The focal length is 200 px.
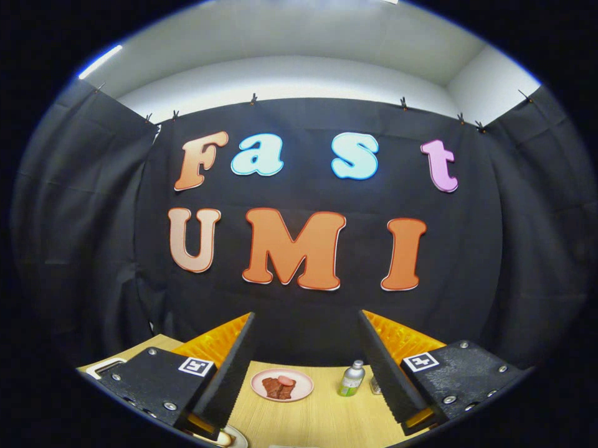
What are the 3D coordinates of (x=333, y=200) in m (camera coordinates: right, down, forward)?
(0.128, -0.101, 0.750)

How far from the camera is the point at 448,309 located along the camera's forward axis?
2.038 ft

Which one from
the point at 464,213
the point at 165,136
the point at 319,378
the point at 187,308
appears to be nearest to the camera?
the point at 319,378

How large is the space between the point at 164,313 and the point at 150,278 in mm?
249

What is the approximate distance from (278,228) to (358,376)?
62.1 cm

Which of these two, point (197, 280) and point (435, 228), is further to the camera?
point (197, 280)

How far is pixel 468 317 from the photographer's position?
1.918 feet

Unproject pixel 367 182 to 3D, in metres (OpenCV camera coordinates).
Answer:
(0.264, -0.189, 0.745)

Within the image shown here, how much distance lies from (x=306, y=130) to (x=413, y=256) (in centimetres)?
74.5

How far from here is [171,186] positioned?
2.905ft

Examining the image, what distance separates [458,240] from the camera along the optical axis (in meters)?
0.66

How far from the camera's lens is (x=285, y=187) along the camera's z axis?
2.572 feet

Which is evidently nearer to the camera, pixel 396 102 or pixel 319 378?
pixel 319 378

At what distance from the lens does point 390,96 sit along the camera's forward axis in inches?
38.82

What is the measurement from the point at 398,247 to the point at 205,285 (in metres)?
0.81

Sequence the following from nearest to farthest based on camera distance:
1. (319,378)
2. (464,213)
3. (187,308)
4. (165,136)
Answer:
(319,378) → (464,213) → (187,308) → (165,136)

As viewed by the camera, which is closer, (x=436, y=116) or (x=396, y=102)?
(x=436, y=116)

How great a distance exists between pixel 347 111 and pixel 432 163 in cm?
48.0

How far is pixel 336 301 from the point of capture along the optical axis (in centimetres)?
68.9

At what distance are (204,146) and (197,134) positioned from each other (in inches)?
5.22

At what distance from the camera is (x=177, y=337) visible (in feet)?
2.68

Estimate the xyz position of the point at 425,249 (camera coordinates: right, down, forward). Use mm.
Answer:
(488, 111, 680)

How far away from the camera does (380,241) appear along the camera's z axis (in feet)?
2.31
